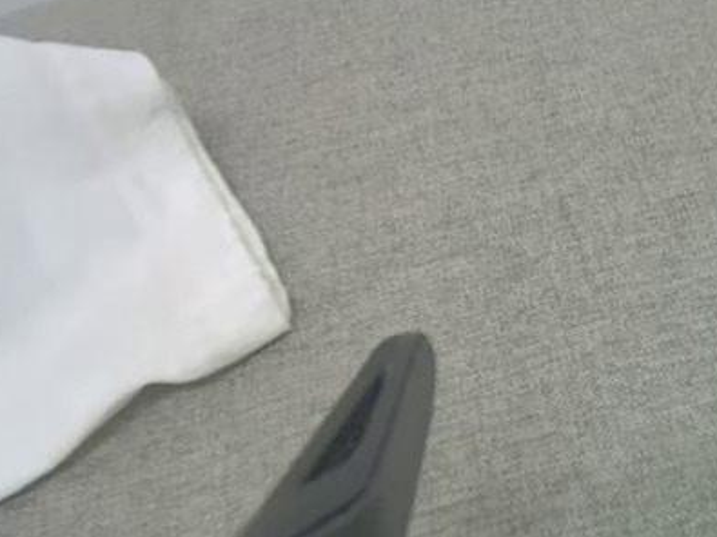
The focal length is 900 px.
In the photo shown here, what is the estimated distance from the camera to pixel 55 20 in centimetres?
32.1

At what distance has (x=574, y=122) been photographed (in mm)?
198

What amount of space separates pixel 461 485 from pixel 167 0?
0.207 metres

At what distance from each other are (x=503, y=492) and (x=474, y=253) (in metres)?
0.052

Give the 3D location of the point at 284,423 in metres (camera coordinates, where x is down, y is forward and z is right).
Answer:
(0.028, 0.173, -0.013)

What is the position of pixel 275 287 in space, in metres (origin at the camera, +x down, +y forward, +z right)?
(0.004, 0.190, -0.016)

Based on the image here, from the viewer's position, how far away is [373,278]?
0.188 meters

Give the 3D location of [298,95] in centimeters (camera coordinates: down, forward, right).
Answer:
(-4.5, 24.0, -1.5)

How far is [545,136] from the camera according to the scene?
19.8cm

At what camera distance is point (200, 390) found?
0.185 m

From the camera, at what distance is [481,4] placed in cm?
24.1

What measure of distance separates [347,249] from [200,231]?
0.030 meters

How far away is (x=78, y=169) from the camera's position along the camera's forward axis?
0.207m

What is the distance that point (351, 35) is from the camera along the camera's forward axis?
252 mm

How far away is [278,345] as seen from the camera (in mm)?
185

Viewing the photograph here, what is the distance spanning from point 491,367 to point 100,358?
0.249ft

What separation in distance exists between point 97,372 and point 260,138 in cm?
7.2
